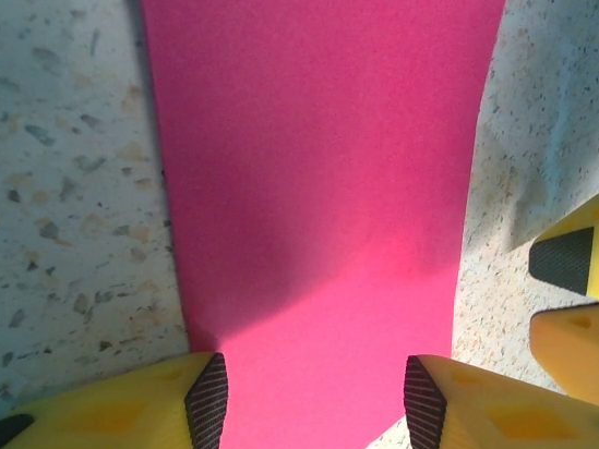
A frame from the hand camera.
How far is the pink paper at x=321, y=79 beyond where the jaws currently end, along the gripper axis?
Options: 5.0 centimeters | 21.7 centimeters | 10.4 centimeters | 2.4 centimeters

2.4 centimeters

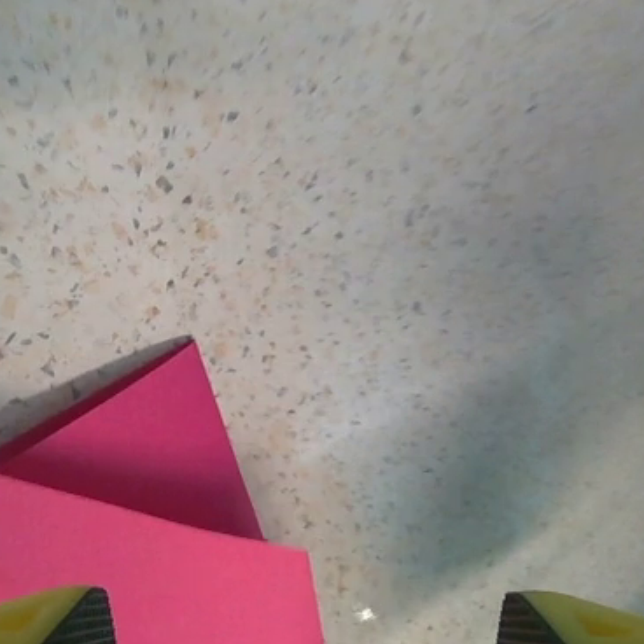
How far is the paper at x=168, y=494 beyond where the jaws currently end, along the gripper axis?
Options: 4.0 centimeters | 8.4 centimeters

8.4 centimeters

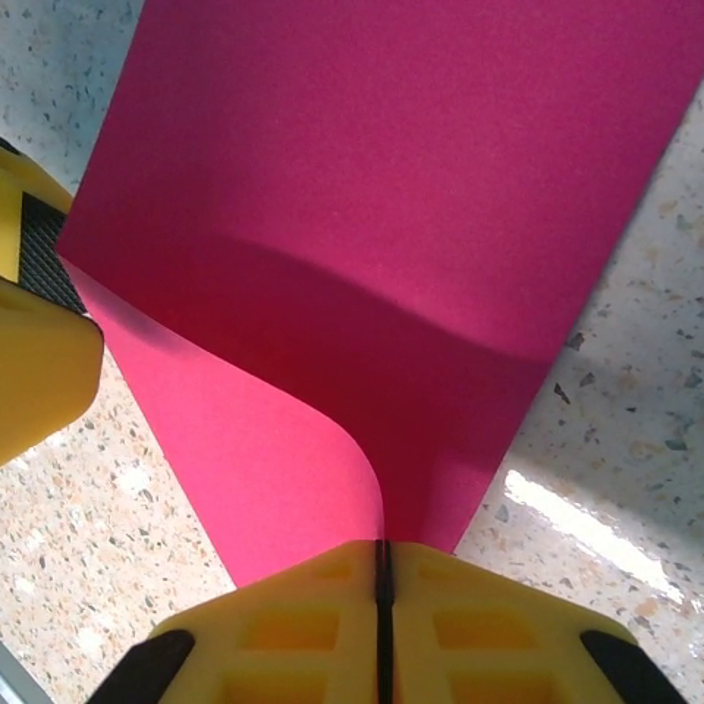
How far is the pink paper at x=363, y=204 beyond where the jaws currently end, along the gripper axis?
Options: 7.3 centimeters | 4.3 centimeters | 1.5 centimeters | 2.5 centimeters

4.3 centimeters

